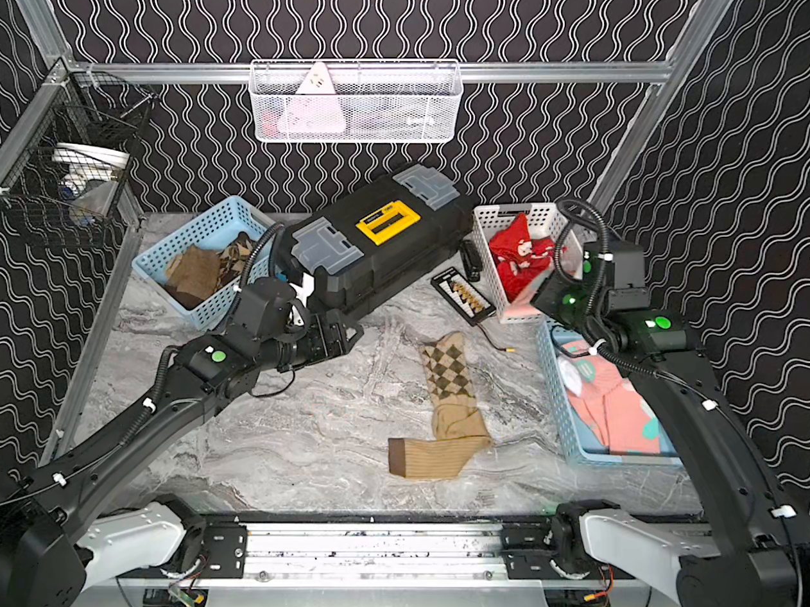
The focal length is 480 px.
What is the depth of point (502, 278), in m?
1.015
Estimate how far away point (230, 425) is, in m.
0.891
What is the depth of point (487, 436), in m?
0.872
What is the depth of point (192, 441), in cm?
87.3
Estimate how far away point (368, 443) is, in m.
0.870
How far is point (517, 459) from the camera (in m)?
0.858
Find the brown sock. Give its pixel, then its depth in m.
(192, 278), 0.999 m
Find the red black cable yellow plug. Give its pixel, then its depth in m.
(504, 350), 0.985 m
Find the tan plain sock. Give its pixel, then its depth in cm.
(461, 431), 87.6 cm
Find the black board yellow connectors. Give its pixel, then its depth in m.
(461, 294), 1.059 m
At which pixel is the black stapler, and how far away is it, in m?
(470, 258), 1.110 m
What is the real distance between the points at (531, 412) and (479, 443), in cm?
13.5
